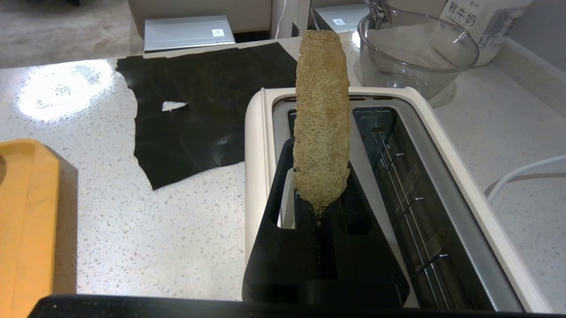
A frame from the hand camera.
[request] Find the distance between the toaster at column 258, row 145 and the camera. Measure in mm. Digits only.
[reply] 161
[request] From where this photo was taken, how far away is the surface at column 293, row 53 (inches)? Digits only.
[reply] 20.9
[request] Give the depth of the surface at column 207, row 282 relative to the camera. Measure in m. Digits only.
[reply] 0.266
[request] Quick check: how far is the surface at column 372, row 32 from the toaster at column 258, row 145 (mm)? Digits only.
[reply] 391
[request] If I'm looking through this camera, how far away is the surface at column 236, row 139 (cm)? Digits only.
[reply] 38.2
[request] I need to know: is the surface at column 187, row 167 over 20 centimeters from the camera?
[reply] yes
